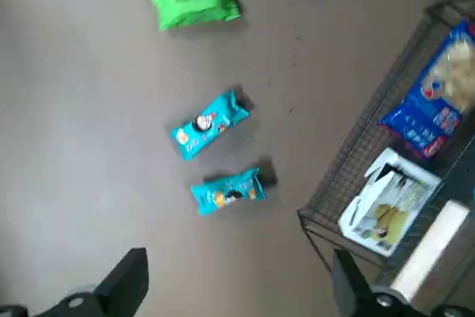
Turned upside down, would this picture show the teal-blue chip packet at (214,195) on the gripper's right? yes
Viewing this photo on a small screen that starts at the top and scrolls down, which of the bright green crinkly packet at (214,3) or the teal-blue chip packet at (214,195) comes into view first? the bright green crinkly packet
